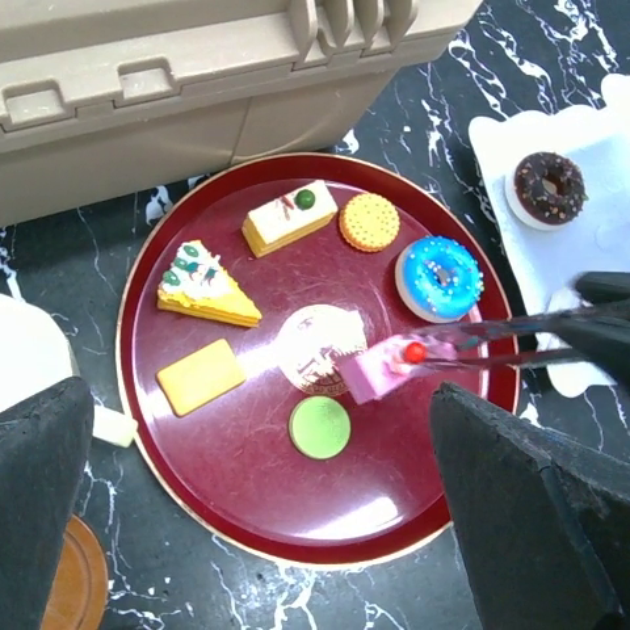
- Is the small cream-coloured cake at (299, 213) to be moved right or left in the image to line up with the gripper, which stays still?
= left
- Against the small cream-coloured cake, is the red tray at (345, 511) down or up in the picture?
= down
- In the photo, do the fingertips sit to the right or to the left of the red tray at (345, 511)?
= left
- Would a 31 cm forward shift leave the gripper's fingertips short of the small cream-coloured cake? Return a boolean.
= false
